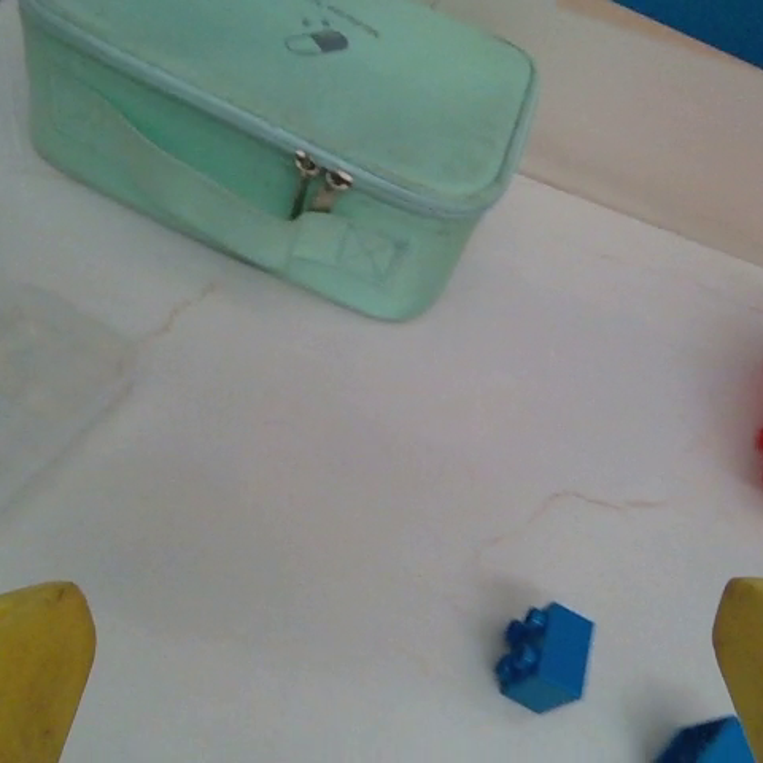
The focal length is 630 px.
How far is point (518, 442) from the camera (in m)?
0.34
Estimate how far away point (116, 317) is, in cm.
30.0
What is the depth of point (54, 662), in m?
0.09
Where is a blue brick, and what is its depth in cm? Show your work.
Location: (546, 655)
Edges: (530, 709), (560, 604)
Apparent size = √((560 - 530)² + (709 - 604)²) = 109 px
True size ≈ 4.3 cm
Distance = focal length × true size / apparent size = 630 × 4.3 / 109 = 24.9 cm
